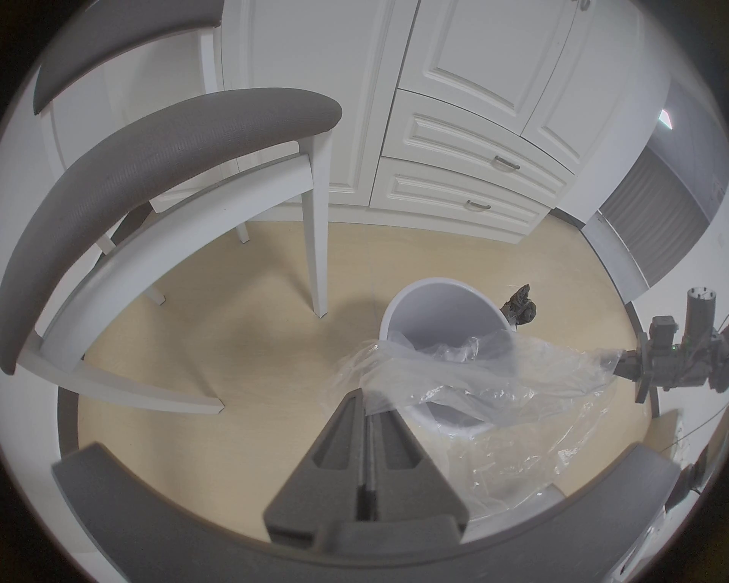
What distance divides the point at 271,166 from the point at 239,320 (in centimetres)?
42.4

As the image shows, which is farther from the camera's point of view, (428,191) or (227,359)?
(428,191)

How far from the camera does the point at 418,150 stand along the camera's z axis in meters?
0.461

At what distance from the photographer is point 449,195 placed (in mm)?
596

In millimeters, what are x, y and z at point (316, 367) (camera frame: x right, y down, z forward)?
(-111, 170, 426)

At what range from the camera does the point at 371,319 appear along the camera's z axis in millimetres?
511

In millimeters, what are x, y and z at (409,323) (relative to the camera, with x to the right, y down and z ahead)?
(88, 61, 382)

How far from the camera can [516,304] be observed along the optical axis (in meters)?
0.459

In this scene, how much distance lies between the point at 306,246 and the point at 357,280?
0.933 ft

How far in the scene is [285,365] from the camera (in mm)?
416

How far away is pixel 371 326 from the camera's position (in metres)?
0.502

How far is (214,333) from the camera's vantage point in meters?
0.416

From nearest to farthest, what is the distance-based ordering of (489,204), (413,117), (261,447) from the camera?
1. (261,447)
2. (413,117)
3. (489,204)

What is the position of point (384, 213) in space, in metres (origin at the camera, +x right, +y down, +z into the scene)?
(0.071, -0.277, 0.662)

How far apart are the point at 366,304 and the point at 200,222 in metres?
0.441

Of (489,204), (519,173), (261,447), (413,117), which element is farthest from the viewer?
(489,204)

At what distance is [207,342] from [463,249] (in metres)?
0.899

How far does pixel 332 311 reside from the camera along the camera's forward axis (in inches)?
19.84

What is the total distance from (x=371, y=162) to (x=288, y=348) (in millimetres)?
537

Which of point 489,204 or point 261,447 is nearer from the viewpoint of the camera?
point 261,447

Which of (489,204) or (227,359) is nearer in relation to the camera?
(227,359)

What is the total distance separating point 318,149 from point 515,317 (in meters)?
0.589

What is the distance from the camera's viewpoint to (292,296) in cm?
50.8
